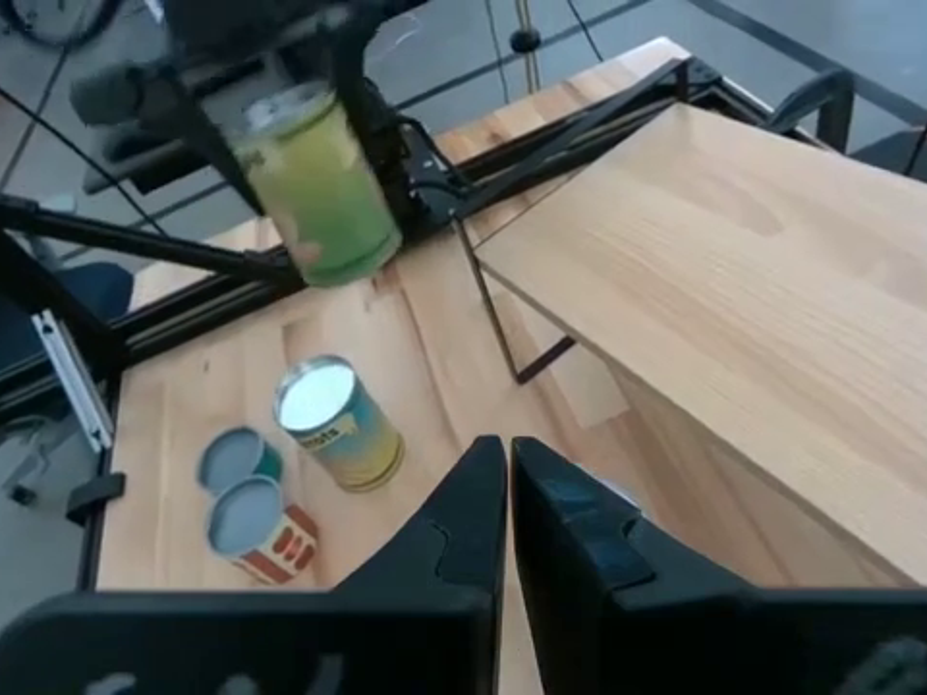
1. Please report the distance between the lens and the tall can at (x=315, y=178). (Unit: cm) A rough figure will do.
33 centimeters.
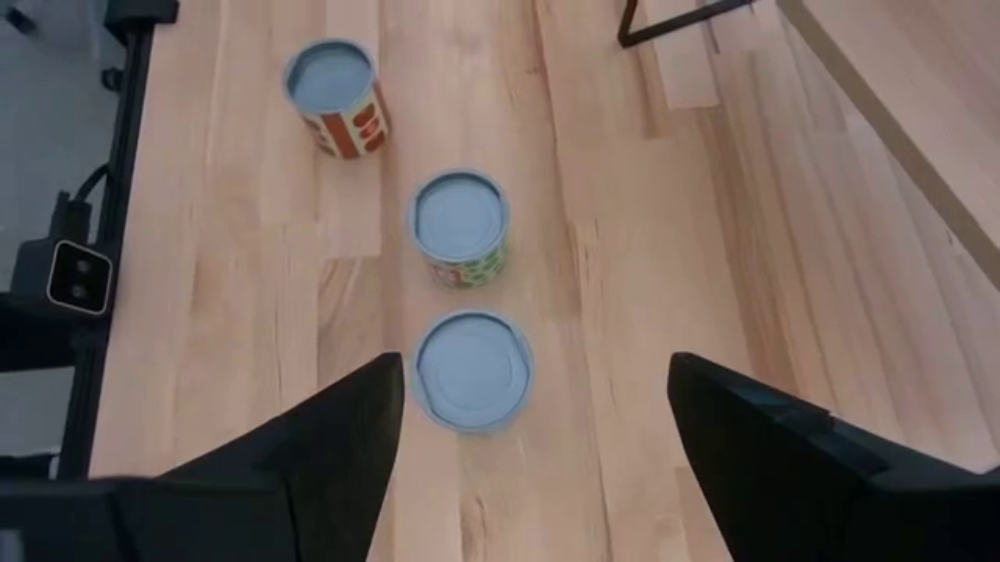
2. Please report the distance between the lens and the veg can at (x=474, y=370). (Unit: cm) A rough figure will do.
27 centimeters.
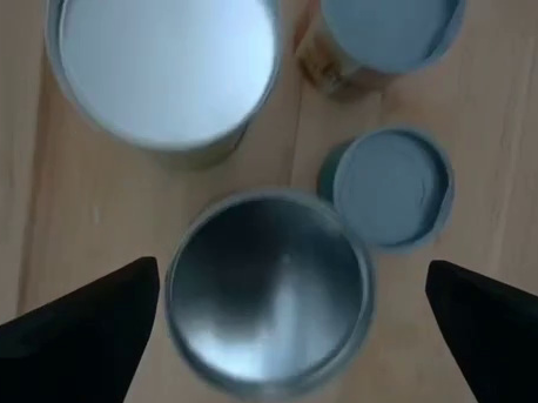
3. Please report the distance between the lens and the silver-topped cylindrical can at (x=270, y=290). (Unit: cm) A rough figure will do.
12 centimeters.
